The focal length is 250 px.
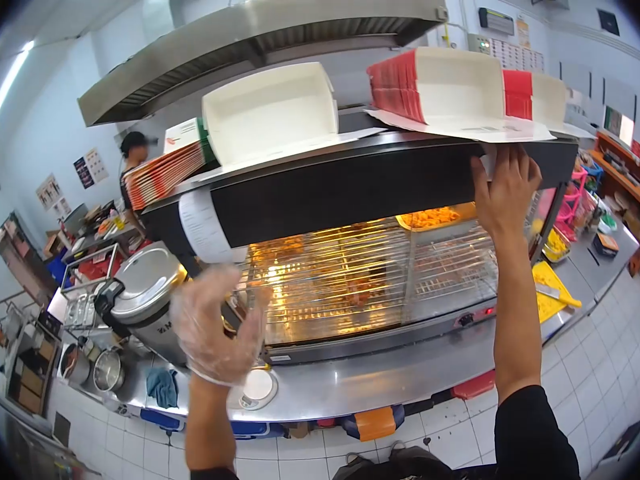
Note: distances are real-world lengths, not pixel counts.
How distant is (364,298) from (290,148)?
0.519m

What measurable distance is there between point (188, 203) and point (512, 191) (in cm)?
46.1

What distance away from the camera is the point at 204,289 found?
0.650ft

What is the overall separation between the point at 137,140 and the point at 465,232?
2.008m

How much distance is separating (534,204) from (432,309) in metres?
0.484

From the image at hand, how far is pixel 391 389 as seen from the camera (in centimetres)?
68.1

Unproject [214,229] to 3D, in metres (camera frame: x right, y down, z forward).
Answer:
(-0.151, -0.014, 0.327)

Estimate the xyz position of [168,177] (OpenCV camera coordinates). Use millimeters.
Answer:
(-231, -94, 314)

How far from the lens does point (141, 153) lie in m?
1.424

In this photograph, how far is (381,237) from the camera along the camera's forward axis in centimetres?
66.0

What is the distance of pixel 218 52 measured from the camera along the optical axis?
4.647 feet

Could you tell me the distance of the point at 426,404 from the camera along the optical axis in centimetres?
106.4

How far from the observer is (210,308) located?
20.0cm

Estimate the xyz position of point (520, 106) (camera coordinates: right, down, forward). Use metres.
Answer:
(0.437, -0.290, 0.338)

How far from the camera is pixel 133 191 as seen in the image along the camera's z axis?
0.987 feet

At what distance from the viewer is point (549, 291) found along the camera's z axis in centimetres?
66.1
